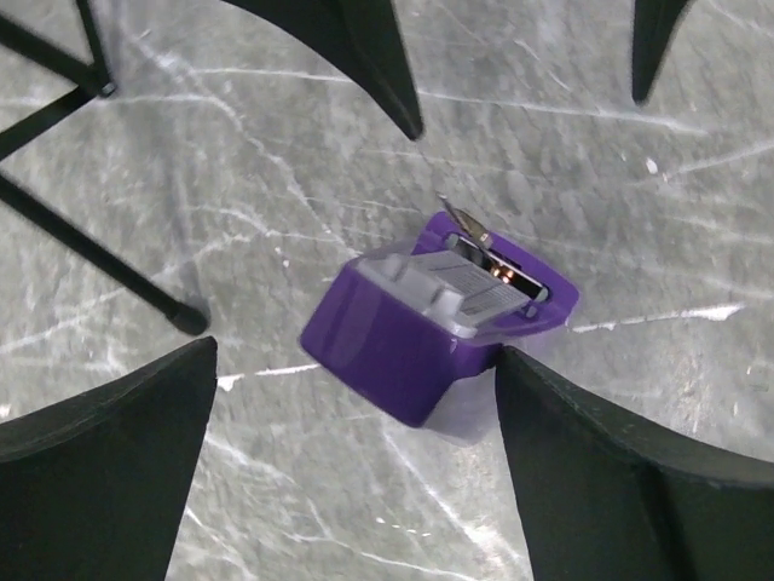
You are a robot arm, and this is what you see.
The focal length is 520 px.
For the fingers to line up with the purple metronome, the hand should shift 2.0 cm to the right.
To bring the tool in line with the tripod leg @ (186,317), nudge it left.
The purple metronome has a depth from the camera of 14.5 cm.
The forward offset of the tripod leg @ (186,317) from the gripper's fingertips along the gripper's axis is 12.1 cm.
